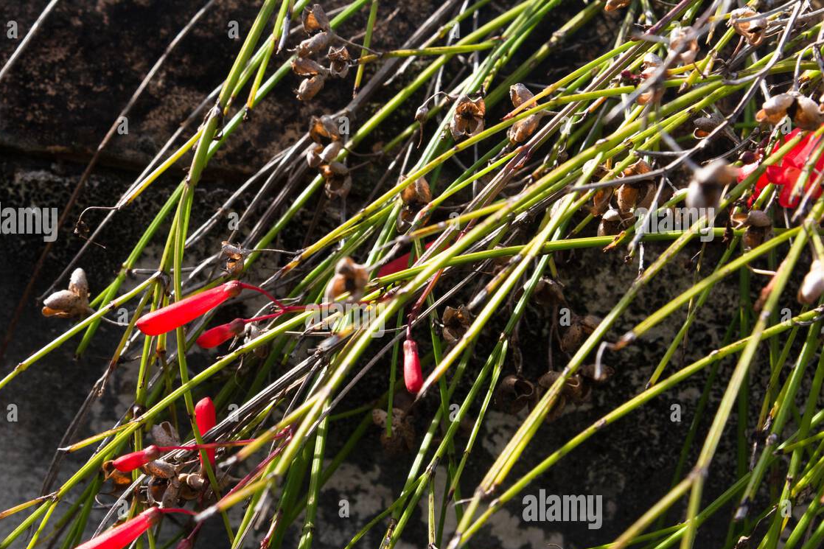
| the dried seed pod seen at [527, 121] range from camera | 260mm. |
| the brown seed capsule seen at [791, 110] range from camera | 224mm. |
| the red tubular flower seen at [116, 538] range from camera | 235mm. |
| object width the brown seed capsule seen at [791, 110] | 6mm. |
